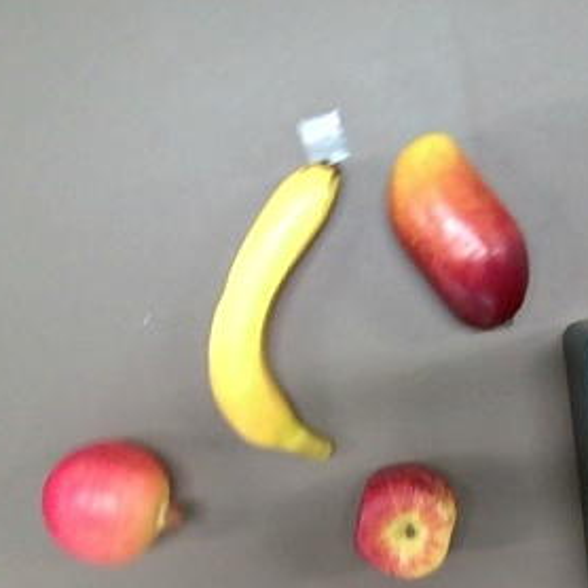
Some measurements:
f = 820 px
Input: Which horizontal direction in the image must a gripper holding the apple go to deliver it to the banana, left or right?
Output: left
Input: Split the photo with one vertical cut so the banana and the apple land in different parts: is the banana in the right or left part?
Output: left
